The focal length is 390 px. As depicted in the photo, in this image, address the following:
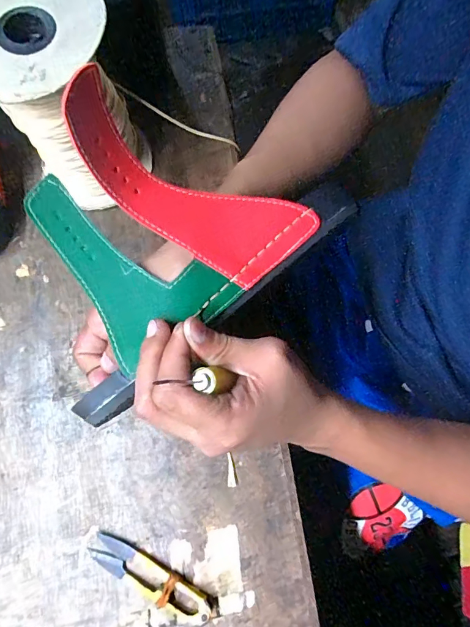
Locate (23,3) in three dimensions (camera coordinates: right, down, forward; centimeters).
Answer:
(-13.5, -19.7, 25.0)

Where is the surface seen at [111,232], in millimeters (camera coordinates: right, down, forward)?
(-113, -75, 362)

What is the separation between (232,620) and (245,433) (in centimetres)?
17.6

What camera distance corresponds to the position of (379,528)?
0.42 m

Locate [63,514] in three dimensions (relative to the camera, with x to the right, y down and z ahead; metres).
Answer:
(-0.135, 0.159, 0.311)

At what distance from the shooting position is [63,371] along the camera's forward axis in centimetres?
33.7

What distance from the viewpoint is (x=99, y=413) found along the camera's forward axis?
0.24m

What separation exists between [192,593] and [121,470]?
0.10 meters

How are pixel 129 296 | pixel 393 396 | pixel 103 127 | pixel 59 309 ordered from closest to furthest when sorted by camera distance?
pixel 103 127 → pixel 129 296 → pixel 59 309 → pixel 393 396

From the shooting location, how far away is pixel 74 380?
0.33 metres

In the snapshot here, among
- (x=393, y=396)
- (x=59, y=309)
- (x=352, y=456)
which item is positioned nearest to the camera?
(x=352, y=456)

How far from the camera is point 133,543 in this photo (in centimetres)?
30.6

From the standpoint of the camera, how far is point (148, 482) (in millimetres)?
318

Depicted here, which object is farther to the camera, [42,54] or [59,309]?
[59,309]

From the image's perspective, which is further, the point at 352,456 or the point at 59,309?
the point at 59,309

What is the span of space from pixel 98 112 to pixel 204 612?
0.34 metres

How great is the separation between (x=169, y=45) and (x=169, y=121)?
0.236 ft

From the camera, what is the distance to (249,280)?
0.862ft

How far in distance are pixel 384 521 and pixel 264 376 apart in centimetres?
29.4

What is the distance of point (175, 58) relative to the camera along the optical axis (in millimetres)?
379

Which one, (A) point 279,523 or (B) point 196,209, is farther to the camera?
(A) point 279,523

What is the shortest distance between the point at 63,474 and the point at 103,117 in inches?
10.55

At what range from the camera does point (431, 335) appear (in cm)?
41.8
